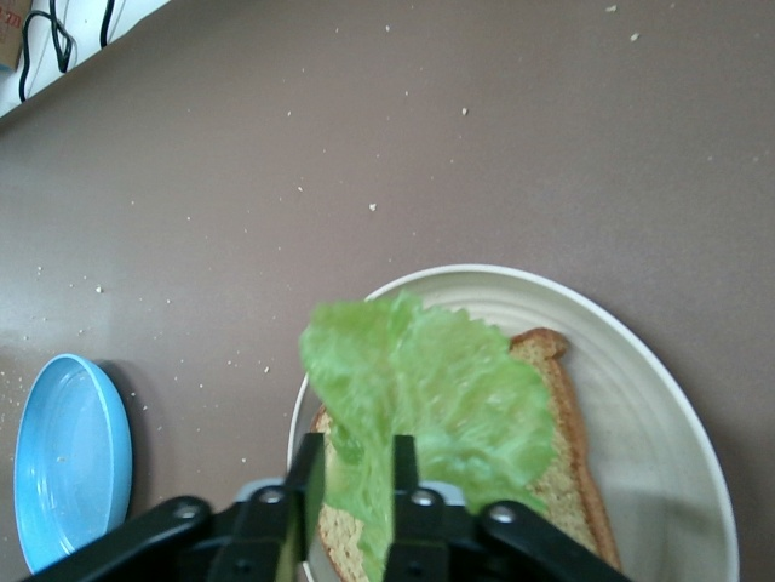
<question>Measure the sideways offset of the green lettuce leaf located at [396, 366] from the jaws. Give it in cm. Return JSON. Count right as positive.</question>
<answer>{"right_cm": 1.3}</answer>
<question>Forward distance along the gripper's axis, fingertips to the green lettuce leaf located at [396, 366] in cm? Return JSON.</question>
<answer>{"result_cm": 0.9}</answer>
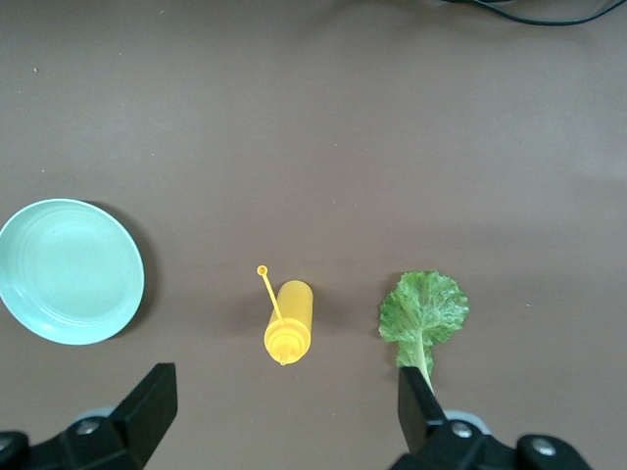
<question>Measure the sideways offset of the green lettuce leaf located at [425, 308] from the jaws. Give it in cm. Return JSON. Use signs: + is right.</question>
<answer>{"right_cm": 15.9}</answer>
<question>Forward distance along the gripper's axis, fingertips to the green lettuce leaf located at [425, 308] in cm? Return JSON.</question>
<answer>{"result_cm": 33.1}</answer>
